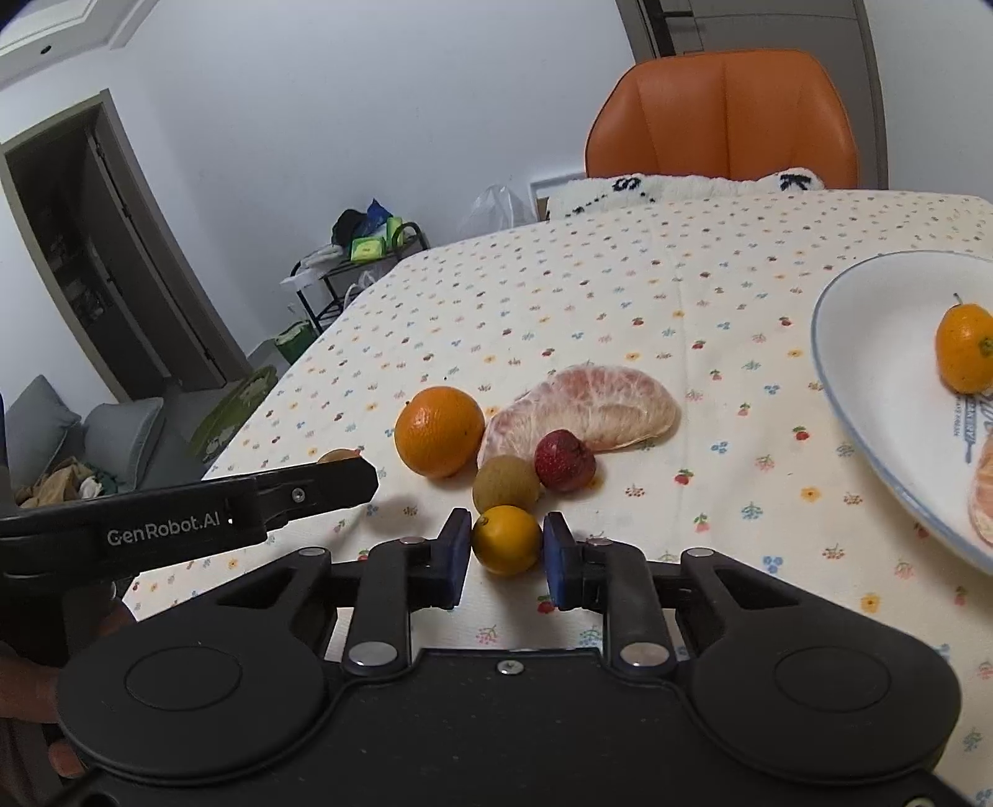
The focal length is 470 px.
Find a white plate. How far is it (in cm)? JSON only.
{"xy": [884, 390], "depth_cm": 15.7}
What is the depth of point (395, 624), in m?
0.065
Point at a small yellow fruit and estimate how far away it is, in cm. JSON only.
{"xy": [504, 533], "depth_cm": 13.5}
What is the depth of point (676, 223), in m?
0.374
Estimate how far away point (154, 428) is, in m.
1.172
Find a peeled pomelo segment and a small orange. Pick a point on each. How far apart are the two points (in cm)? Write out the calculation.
Peeled pomelo segment: pixel (612, 407), depth ~ 19.9 cm
Small orange: pixel (439, 429), depth ~ 20.3 cm
Gap across the image ~ 7.6 cm
Depth gap = 20.3 - 19.9 = 0.4 cm
Total distance = sqrt(gap across the image**2 + depth gap**2) = sqrt(7.6**2 + 0.4**2) = 7.6 cm
